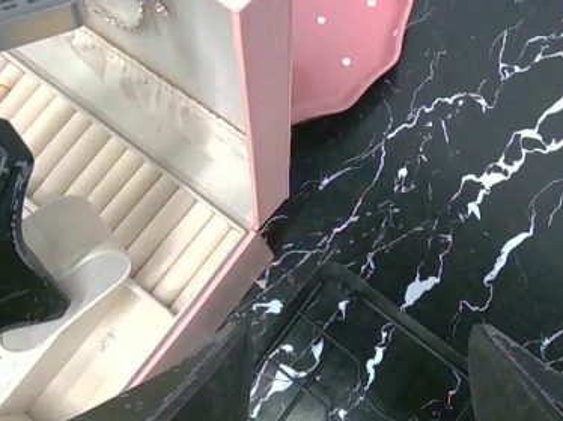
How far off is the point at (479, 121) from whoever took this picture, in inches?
Maybe 16.7 inches.
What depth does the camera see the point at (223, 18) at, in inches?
Maybe 8.8 inches.
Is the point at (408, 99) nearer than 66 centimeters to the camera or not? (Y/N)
Y.
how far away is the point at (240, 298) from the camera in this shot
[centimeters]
Around 40.3 centimeters.
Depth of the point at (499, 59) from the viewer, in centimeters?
Estimated at 43.4 centimeters.
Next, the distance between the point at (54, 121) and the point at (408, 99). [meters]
It comes to 0.236 meters.
